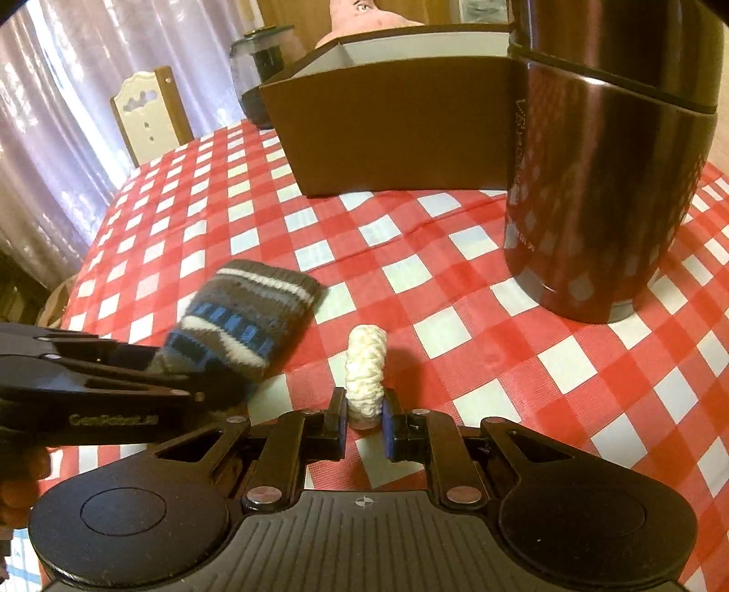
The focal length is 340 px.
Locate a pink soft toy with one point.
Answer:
(359, 17)

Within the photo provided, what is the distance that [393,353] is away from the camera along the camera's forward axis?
0.635 feet

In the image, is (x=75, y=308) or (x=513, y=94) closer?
(x=513, y=94)

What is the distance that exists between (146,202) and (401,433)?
49.1 centimetres

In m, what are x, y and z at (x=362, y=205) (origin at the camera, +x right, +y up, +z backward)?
(-0.001, 0.095, -0.284)

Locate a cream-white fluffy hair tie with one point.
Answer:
(365,375)

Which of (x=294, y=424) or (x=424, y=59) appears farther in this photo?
(x=424, y=59)

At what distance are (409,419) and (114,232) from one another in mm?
477

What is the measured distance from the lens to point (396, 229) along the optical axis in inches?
10.08

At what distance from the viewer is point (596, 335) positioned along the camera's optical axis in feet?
0.546

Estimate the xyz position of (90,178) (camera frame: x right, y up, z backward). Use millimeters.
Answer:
(-1234, 620, -1078)

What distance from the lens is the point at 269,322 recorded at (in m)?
0.196

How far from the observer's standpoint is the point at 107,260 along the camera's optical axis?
0.330 meters

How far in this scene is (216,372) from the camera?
0.169 m

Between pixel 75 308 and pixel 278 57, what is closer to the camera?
pixel 75 308

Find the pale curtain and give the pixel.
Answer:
(54, 114)

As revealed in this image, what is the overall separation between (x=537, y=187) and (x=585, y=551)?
0.508 ft

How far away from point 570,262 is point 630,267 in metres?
0.035

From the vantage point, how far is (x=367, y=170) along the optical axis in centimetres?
27.3

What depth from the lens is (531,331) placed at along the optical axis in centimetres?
18.0
